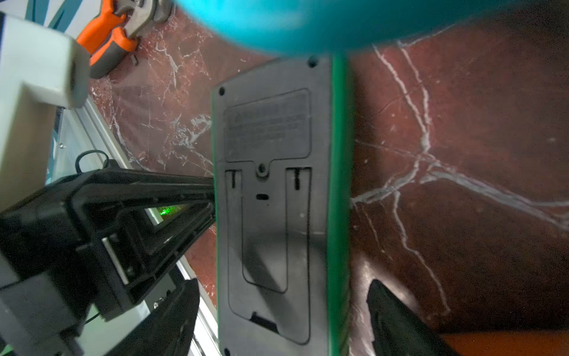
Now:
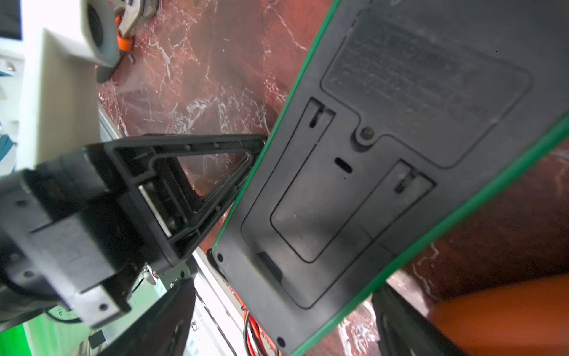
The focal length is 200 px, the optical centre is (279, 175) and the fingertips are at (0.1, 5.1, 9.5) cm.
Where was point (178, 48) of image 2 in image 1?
[188, 59]
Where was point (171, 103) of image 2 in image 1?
[174, 113]
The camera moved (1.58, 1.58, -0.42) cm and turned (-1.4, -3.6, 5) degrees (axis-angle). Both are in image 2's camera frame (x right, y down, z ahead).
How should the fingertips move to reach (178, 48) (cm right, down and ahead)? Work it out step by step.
Match in image 1: (188, 59)
Lens distortion: small
With the camera's turn undone = (188, 59) rotated by (1.4, 3.6, -5) degrees = (192, 63)
Shift in y = 63 - 48 = 15 px
Pixels from centre = 63 - 175 = -112 px
Depth = (focal length · move down - pixels from centre · move ahead) / shift = (200 · 1.58 - (-112) · (-0.42)) / 15 = (316 - 47.04) / 15 = 268.96 / 15 = 17.9 cm
Right of the camera ≈ -9.1 cm
Down from the camera ≈ -10.6 cm
From the fingertips = (right, down, depth) - fingertips = (-9.1, -10.6, 17.9) - (0.1, 5.1, 9.5) = (-9.2, -15.7, 8.4) cm
If I closed now, would that point be between the fingertips? no
